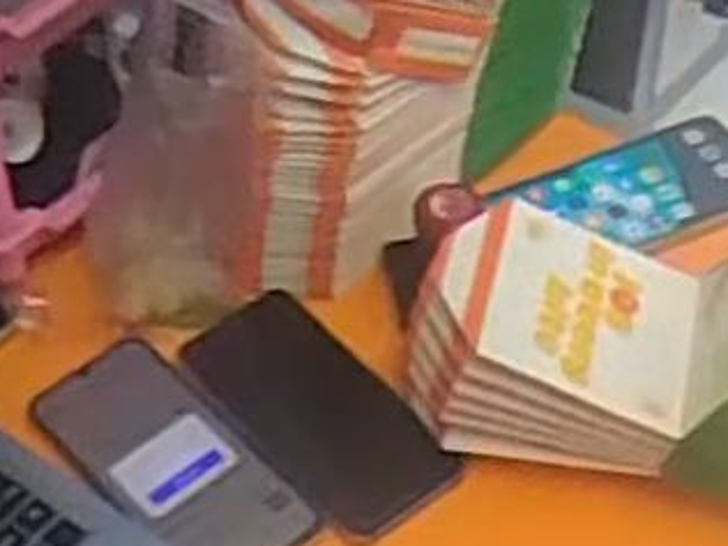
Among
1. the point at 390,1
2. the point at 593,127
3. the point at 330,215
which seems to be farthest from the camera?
the point at 593,127

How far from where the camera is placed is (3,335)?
844 mm

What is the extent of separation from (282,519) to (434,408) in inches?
3.78

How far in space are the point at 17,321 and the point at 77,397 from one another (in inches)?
2.32

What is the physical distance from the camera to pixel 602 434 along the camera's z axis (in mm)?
752

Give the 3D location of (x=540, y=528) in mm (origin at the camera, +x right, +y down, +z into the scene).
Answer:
(91, 133, 796)

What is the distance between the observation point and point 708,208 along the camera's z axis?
0.91 metres

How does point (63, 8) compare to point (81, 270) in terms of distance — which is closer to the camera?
point (63, 8)

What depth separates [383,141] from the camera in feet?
2.67

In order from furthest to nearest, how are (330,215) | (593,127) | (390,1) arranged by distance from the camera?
(593,127), (330,215), (390,1)

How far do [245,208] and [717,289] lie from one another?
0.817 feet

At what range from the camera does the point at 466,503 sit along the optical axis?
78.0 cm

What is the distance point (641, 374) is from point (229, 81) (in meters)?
0.25

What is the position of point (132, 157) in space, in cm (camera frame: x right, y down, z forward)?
(-13.5, -6.7, 88.3)

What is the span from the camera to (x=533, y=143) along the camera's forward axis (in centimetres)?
96.3

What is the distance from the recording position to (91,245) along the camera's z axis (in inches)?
34.55

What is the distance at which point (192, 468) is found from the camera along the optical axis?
78.4 cm

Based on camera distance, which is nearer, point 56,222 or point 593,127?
point 56,222

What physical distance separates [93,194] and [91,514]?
210 millimetres

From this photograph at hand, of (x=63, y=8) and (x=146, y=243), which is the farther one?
(x=146, y=243)

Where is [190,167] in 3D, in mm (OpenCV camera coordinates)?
(-92, -56, 802)

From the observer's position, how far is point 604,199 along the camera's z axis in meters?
0.91

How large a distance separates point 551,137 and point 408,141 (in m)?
0.17
